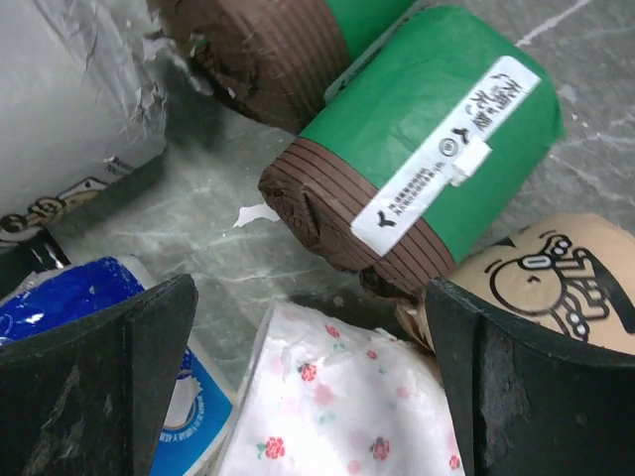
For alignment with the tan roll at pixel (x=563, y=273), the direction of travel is right.
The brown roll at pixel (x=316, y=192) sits 17 cm from the camera.
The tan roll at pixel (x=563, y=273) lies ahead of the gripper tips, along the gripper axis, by 3 cm.
